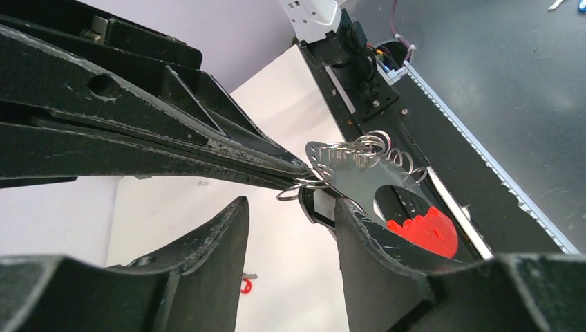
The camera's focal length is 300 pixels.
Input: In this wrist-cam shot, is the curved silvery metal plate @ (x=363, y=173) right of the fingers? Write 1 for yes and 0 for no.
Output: 1
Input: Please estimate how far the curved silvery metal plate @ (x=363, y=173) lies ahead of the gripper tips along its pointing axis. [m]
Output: about 0.012 m
